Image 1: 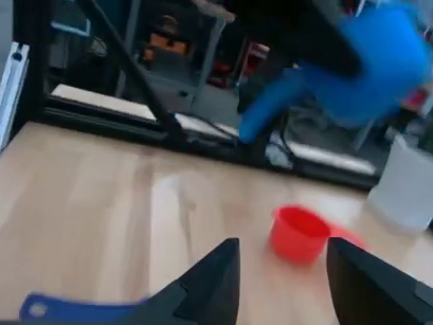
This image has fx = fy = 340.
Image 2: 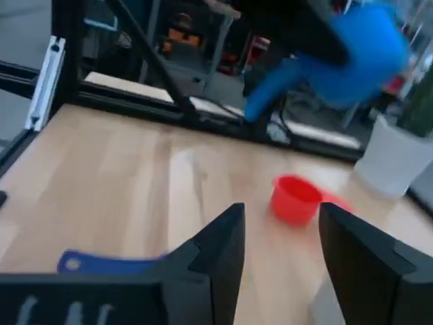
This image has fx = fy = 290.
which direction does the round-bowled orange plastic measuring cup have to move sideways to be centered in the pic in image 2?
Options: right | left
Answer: left
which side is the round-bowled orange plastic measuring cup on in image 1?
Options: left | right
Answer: right
